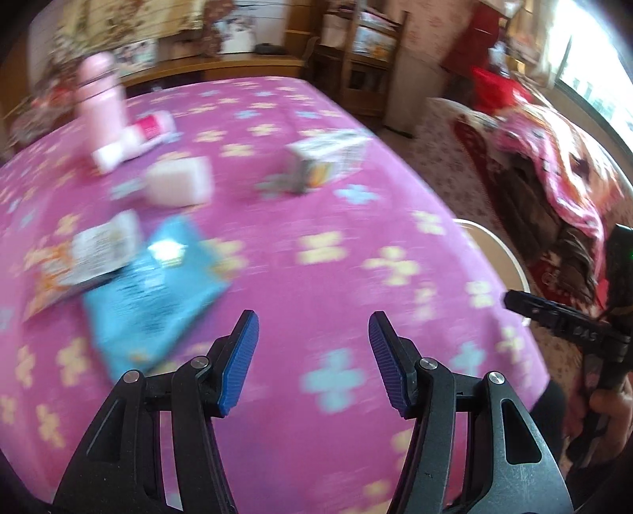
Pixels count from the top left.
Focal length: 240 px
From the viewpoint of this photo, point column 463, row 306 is 20.9 cm away.
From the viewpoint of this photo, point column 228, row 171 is 26.1 cm away.
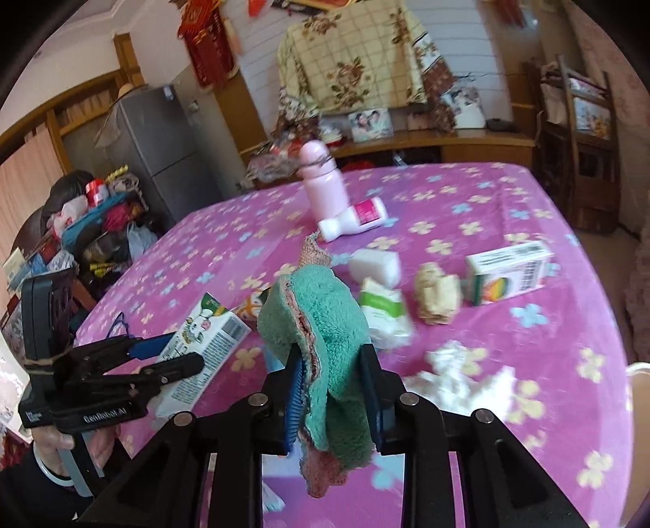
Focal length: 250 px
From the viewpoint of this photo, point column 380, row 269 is 28.4 cm away.
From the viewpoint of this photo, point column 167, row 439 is 5.5 cm away.
